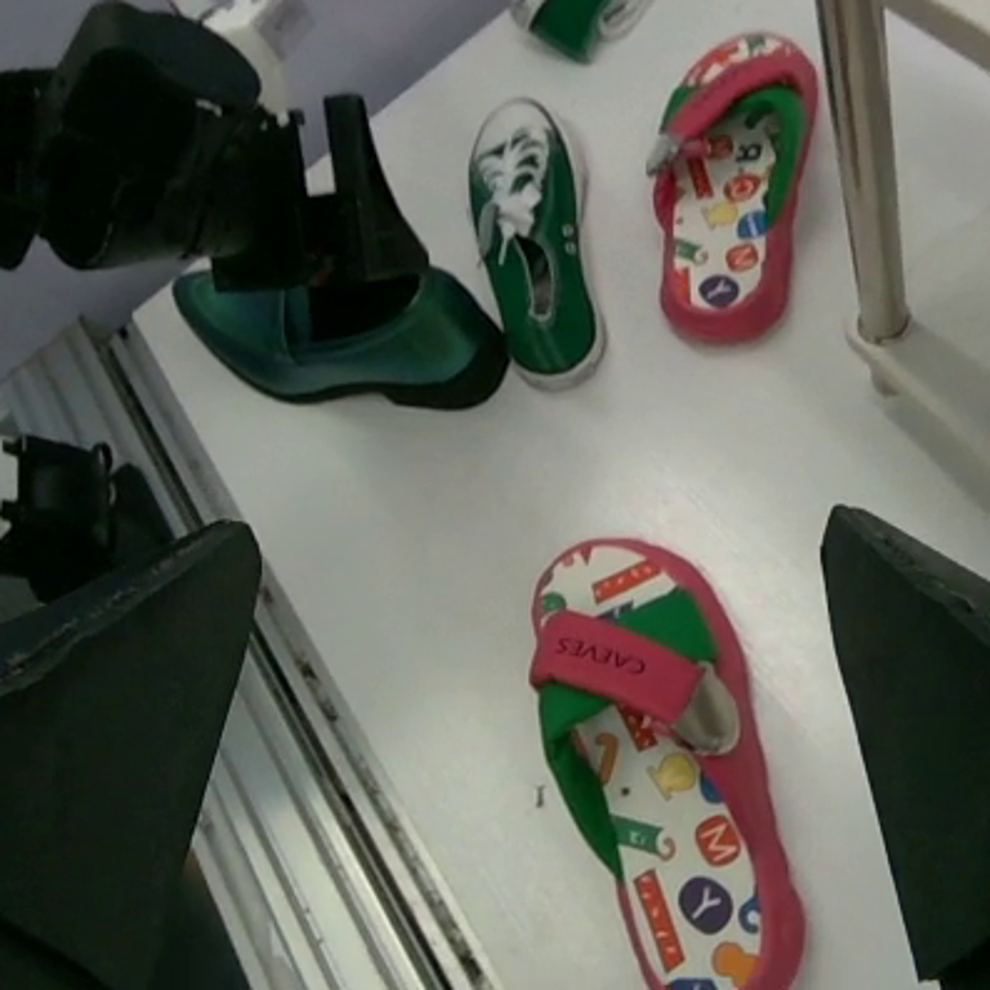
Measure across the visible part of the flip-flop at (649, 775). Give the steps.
True size ~ 10.5 cm
Opposite edges: (563, 795), (760, 750)
Apparent size = sqrt((760 - 563)**2 + (795 - 750)**2) = 202 px
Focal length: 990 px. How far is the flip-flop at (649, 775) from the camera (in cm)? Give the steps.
Depth = focal length * true size / apparent size = 990 * 10.5 / 202 = 51.5 cm
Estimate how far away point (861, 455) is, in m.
0.593
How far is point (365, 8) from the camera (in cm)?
86.3
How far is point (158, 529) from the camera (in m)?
0.738
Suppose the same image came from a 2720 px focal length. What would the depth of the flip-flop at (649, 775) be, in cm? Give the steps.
Depth = focal length * true size / apparent size = 2720 * 10.5 / 202 = 141.4 cm
